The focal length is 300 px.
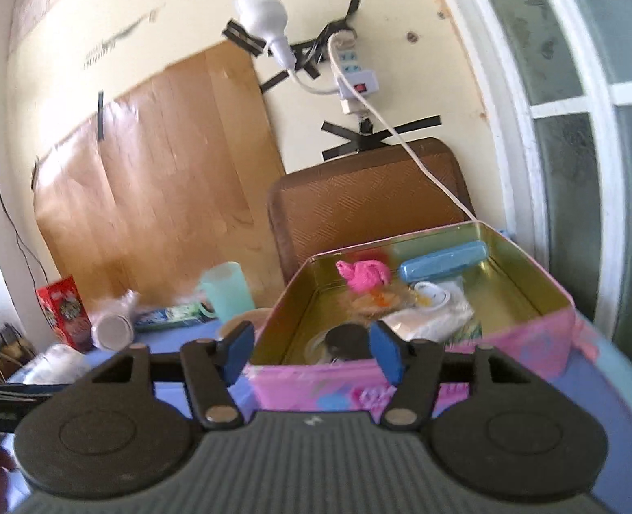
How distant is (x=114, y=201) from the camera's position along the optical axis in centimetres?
59.1

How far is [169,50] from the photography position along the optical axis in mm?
483

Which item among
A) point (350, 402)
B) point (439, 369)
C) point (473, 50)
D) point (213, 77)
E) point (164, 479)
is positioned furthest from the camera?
point (213, 77)

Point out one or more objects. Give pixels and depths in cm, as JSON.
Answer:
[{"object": "pink cloth", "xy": [366, 275], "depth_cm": 44.2}, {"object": "tin", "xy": [523, 344], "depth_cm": 19.2}]

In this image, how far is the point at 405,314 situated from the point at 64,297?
699 millimetres

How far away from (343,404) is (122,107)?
710 millimetres

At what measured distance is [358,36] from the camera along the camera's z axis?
0.459 metres

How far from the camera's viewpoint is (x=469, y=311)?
0.952 feet

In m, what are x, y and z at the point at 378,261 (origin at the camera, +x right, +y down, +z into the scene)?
(0.103, 0.007, 0.489)

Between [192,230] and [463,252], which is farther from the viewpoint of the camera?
[192,230]

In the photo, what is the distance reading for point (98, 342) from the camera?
0.487 meters

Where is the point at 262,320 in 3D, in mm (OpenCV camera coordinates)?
(-67, 80, 374)

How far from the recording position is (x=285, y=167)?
0.546 metres

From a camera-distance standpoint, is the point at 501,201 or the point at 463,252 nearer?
the point at 463,252

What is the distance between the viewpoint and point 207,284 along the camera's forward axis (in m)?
0.513

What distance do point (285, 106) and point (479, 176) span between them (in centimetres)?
39.3

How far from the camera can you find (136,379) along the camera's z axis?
0.064 m

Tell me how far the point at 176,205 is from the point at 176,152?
0.110m
